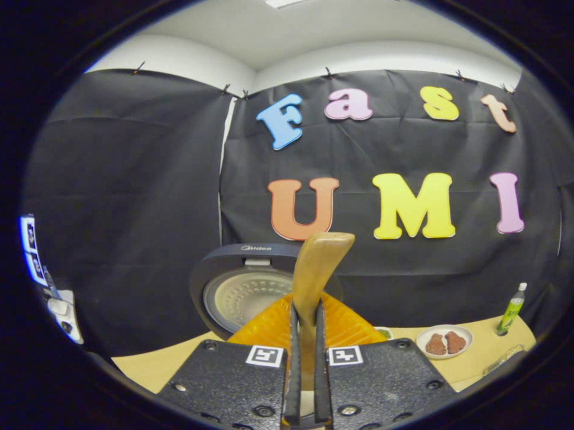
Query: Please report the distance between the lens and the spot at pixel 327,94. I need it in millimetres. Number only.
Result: 824
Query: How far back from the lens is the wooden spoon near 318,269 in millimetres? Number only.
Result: 109
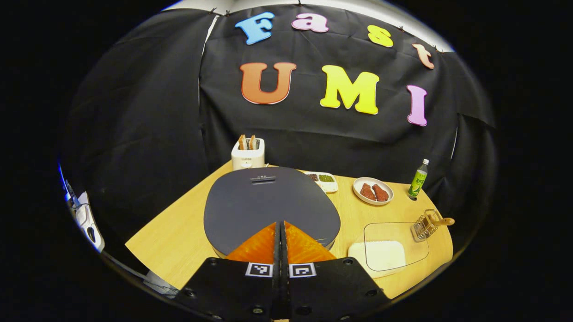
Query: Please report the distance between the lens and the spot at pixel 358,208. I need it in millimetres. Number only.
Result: 455
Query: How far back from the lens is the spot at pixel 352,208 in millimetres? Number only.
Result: 456
